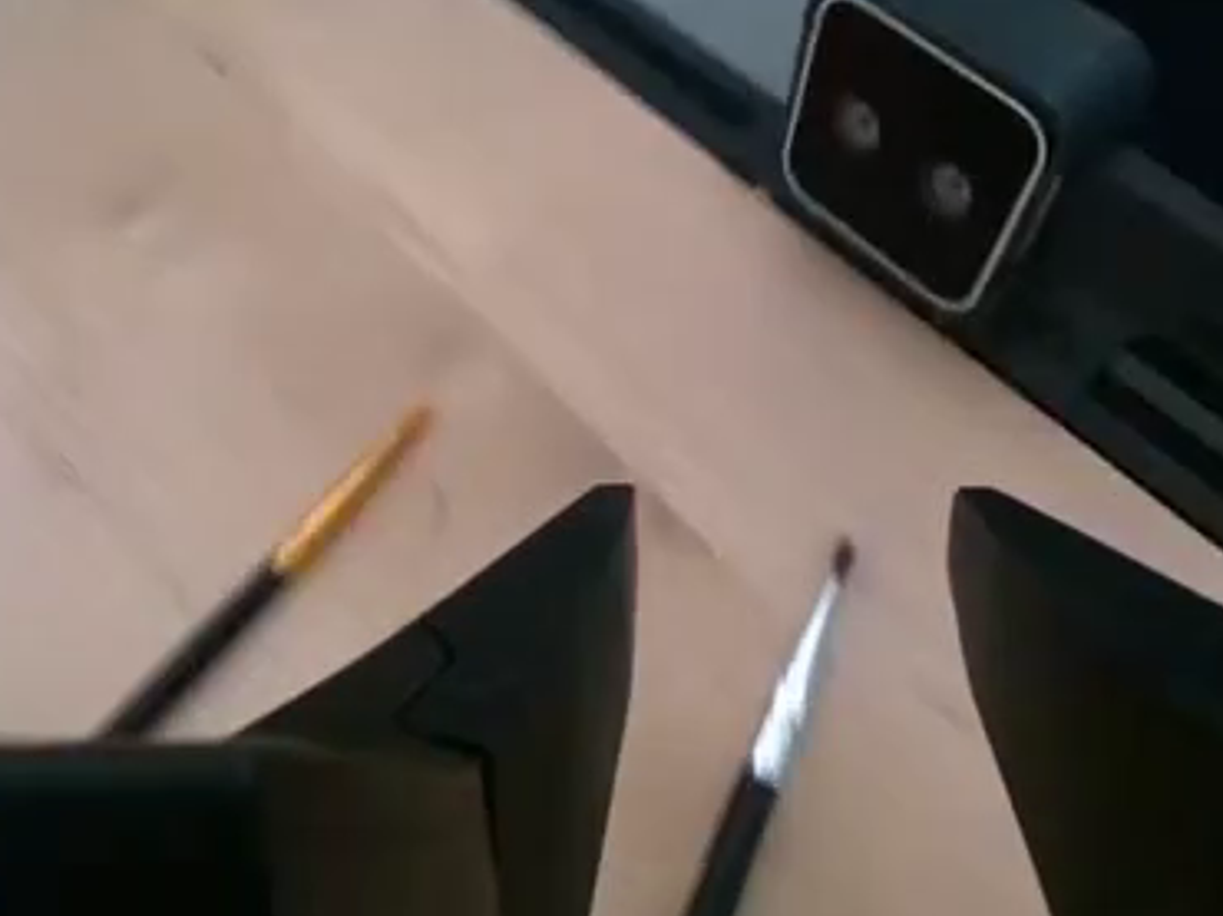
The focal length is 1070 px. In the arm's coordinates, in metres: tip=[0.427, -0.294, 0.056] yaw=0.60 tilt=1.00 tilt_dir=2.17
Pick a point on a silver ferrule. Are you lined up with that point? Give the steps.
Silver ferrule: pixel (771, 722)
Where the gripper would land, going straight down: (775, 722)
Gap right in the image ≈ -0.001 m
Gap up in the image ≈ 0.001 m
Image right, in the arm's axes = (cos(yaw), sin(yaw)) = (cos(0.60), sin(0.60)) = (0.825, 0.565)
Image up, in the arm's axes = (-sin(yaw), cos(yaw)) = (-0.565, 0.825)
Move = gap right × image right + gap up × image up = -0.001 × (0.825, 0.565) + 0.001 × (-0.565, 0.825) = (-0.001, 0.000) m
Goal = tip + move = (0.427, -0.294) + (-0.001, 0.000) = (0.426, -0.294) m
Length of the move = √((-0.001)² + 0.000²) = 0.001 m
Lined up (within 0.02 m)? 0.001 < 0.02, so yes
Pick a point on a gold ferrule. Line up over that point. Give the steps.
Gold ferrule: pixel (342, 504)
Where the gripper would land, going straight down: (775, 722)
Gap right in the image ≈ -0.066 m
Gap up in the image ≈ 0.032 m
Image right, in the arm's axes = (cos(yaw), sin(yaw)) = (cos(0.60), sin(0.60)) = (0.825, 0.565)
Image up, in the arm's axes = (-sin(yaw), cos(yaw)) = (-0.565, 0.825)
Move = gap right × image right + gap up × image up = -0.066 × (0.825, 0.565) + 0.032 × (-0.565, 0.825) = (-0.073, -0.011) m
Goal = tip + move = (0.427, -0.294) + (-0.073, -0.011) = (0.354, -0.305) m
Length of the move = √((-0.073)² + (-0.011)²) = 0.074 m
Already lined up (within 0.02 m)? 0.074 ≥ 0.02, so no
